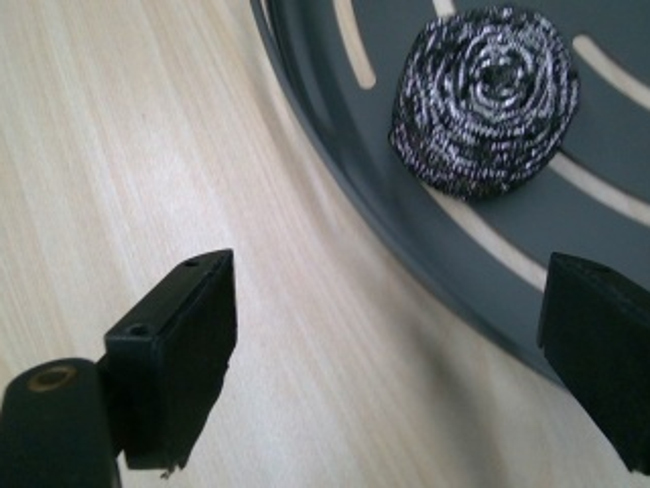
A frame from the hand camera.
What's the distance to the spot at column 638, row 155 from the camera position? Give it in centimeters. The depth is 16.0 centimeters.
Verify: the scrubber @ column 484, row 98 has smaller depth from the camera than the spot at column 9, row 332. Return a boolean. True
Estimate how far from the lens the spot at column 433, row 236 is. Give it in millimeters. Maybe 169 millimeters.
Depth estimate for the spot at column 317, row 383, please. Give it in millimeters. Roughly 171 millimeters from the viewpoint.
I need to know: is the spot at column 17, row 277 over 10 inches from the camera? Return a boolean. False
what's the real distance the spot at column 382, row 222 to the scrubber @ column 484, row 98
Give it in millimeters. It's about 59 millimeters.
